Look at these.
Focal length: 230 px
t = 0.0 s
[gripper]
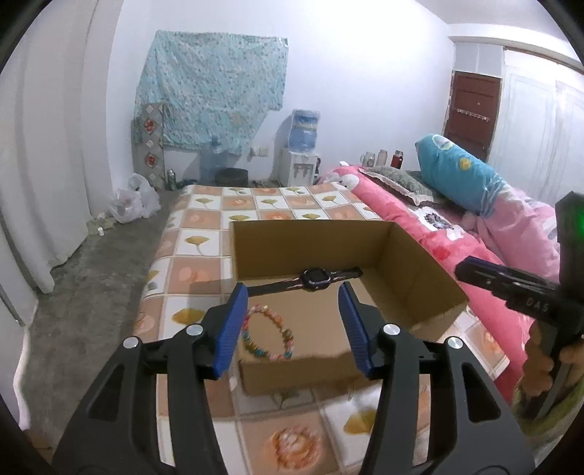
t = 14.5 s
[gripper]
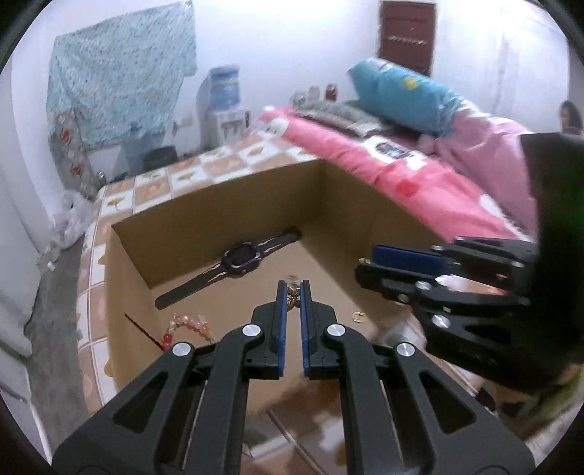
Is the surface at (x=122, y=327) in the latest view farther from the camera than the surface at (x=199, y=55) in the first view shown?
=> Nope
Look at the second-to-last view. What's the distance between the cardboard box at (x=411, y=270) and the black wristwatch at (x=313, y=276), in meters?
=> Approx. 0.174 m
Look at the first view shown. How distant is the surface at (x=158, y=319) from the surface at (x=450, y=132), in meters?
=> Approx. 3.412 m
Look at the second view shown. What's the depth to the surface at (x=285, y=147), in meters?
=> Approx. 0.562 m
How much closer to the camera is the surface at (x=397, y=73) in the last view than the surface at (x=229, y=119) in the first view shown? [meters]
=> 1.129 m
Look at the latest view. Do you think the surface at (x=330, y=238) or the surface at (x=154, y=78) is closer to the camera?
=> The surface at (x=330, y=238)
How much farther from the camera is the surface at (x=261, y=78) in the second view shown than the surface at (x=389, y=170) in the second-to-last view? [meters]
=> 0.855 m
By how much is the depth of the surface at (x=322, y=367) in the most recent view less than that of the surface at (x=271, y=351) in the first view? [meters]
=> 0.197 m
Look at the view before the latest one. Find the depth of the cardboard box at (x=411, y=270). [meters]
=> Approx. 0.346 m
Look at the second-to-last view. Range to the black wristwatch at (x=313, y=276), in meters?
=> Approx. 0.384 m
